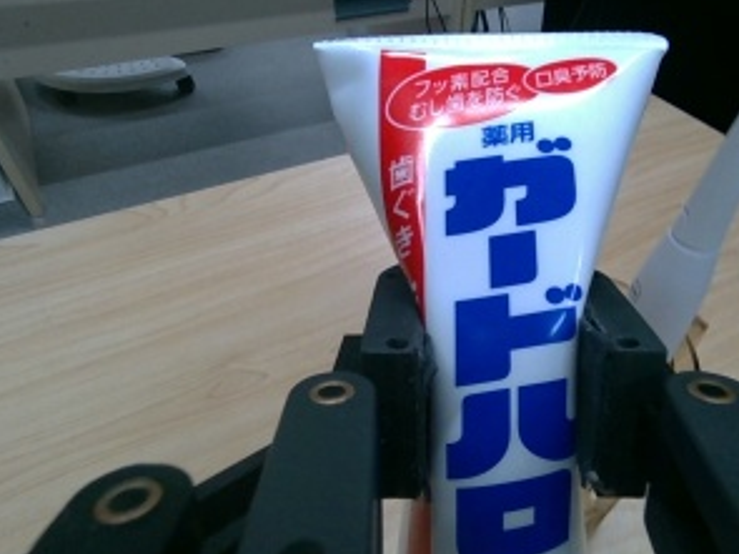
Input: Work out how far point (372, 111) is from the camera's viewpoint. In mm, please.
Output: 79 millimeters.
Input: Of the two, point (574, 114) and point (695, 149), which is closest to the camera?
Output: Point (574, 114).
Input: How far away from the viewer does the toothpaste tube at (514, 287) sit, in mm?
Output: 81 millimeters.
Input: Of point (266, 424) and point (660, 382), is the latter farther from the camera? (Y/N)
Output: N.
